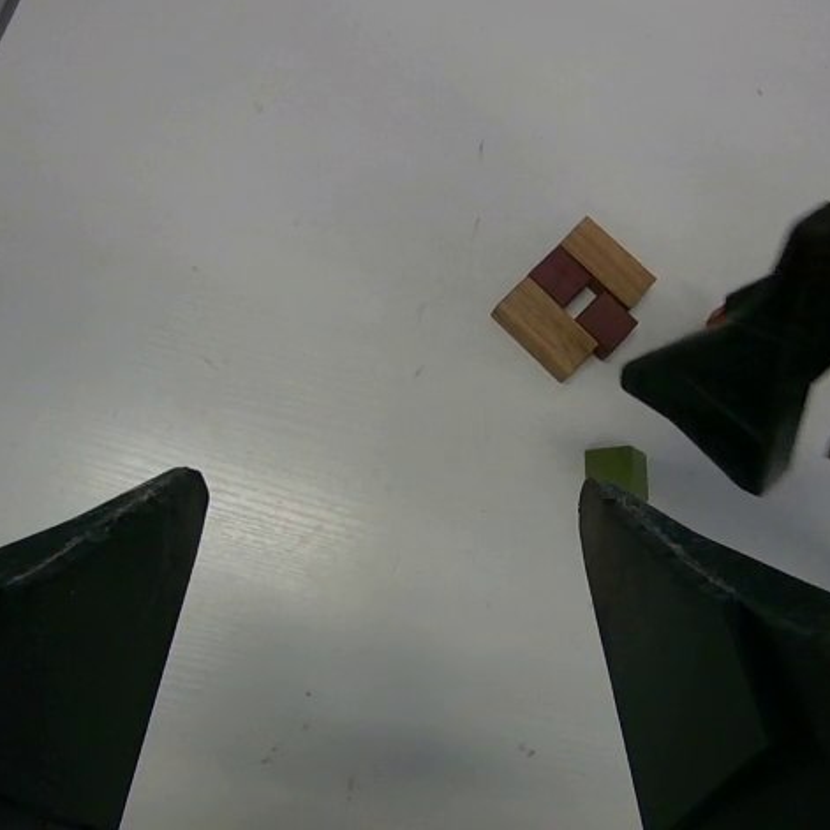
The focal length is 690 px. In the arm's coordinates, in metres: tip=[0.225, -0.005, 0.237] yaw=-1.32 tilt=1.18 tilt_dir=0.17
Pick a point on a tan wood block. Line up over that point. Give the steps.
Tan wood block: pixel (531, 318)
Going straight down, the gripper lands at: (323, 565)
Error right in the image ≈ 0.113 m
Error up in the image ≈ 0.143 m
Image right, in the arm's axes = (cos(yaw), sin(yaw)) = (cos(-1.32), sin(-1.32)) = (0.248, -0.969)
Image up, in the arm's axes = (-sin(yaw), cos(yaw)) = (0.969, 0.248)
Move = error right * image right + error up * image up = 0.113 * (0.248, -0.969) + 0.143 * (0.969, 0.248) = (0.167, -0.074) m
New position = tip + move = (0.225, -0.005) + (0.167, -0.074) = (0.392, -0.079) m
Distance to move = sqrt(0.167^2 + (-0.074)^2) = 0.183 m
Lined up to begin with (within 0.02 m)? 0.183 >= 0.02, so no
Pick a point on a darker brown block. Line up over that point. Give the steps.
Darker brown block: pixel (559, 274)
Going straight down, the gripper lands at: (323, 565)
Error right in the image ≈ 0.132 m
Error up in the image ≈ 0.173 m
Image right, in the arm's axes = (cos(yaw), sin(yaw)) = (cos(-1.32), sin(-1.32)) = (0.248, -0.969)
Image up, in the arm's axes = (-sin(yaw), cos(yaw)) = (0.969, 0.248)
Move = error right * image right + error up * image up = 0.132 * (0.248, -0.969) + 0.173 * (0.969, 0.248) = (0.200, -0.085) m
New position = tip + move = (0.225, -0.005) + (0.200, -0.085) = (0.425, -0.090) m
Distance to move = sqrt(0.200^2 + (-0.085)^2) = 0.217 m
Lined up to begin with (within 0.02 m)? 0.217 >= 0.02, so no
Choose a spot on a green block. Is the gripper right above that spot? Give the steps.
Green block: pixel (621, 464)
Going straight down, the gripper lands at: (323, 565)
Error right in the image ≈ 0.165 m
Error up in the image ≈ 0.059 m
Image right, in the arm's axes = (cos(yaw), sin(yaw)) = (cos(-1.32), sin(-1.32)) = (0.248, -0.969)
Image up, in the arm's axes = (-sin(yaw), cos(yaw)) = (0.969, 0.248)
Move = error right * image right + error up * image up = 0.165 * (0.248, -0.969) + 0.059 * (0.969, 0.248) = (0.098, -0.145) m
New position = tip + move = (0.225, -0.005) + (0.098, -0.145) = (0.323, -0.150) m
Distance to move = sqrt(0.098^2 + (-0.145)^2) = 0.175 m
Lined up (within 0.02 m)? 0.175 >= 0.02, so no
